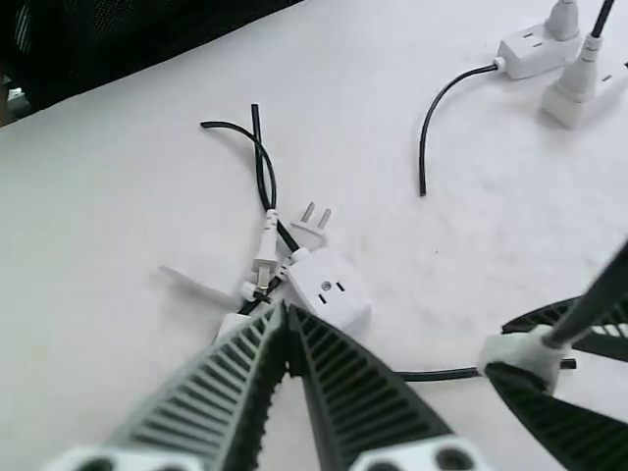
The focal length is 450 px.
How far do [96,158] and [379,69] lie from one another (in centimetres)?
19.9

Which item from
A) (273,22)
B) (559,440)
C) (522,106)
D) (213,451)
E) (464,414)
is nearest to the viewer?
(213,451)

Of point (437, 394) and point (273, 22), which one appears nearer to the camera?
point (437, 394)

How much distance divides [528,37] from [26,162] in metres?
0.342

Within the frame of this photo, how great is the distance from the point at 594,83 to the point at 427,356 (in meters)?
0.186

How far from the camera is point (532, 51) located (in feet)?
0.893

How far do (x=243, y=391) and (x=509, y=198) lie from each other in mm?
203

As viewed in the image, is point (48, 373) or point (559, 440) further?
point (48, 373)

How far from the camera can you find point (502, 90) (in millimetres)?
275

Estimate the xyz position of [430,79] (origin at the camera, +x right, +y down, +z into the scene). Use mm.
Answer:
(81, -97, 289)

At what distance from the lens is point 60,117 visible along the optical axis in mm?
325

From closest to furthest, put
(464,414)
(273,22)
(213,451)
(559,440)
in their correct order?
(213,451)
(559,440)
(464,414)
(273,22)

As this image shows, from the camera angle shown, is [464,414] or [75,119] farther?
[75,119]

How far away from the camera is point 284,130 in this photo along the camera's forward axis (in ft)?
0.938

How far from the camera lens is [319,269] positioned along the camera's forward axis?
0.237 m

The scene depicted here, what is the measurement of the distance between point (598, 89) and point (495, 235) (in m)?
0.114

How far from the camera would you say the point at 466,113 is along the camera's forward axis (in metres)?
0.271

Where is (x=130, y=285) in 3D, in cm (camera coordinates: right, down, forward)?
(-10.0, 3.1, 25.9)

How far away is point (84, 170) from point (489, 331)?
265mm

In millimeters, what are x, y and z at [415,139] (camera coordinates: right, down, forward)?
(67, -55, 269)

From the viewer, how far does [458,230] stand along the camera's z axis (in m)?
0.243

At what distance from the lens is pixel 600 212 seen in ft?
0.786

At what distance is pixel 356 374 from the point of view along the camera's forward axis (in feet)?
0.325
